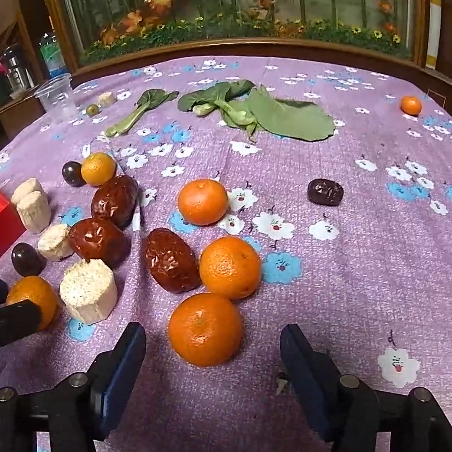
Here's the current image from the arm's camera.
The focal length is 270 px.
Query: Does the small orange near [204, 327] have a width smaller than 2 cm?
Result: nope
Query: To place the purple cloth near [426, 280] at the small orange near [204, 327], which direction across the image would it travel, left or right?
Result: left
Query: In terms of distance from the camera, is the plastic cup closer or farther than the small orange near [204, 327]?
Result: farther
